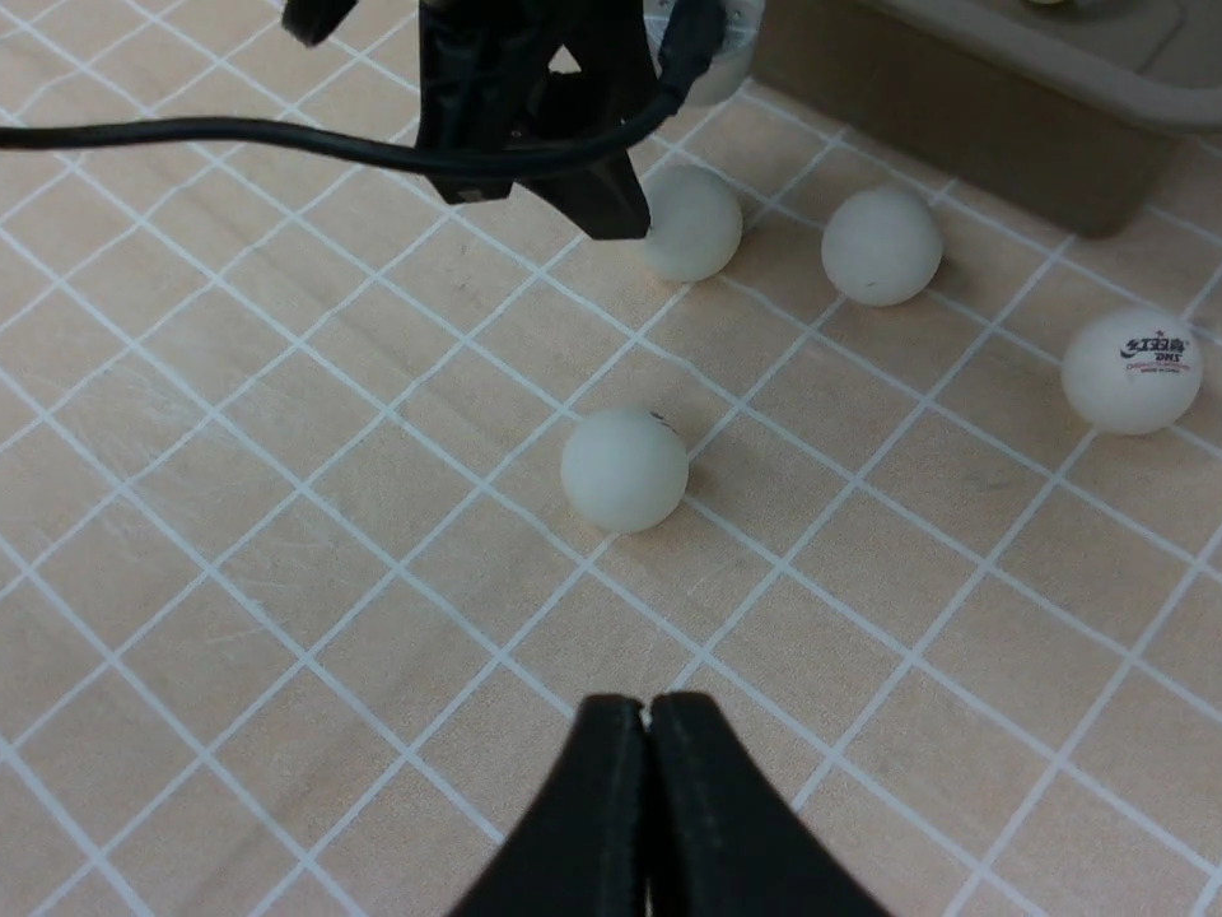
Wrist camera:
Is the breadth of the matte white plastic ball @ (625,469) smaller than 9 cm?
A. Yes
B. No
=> A
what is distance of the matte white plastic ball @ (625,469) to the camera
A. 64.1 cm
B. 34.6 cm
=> B
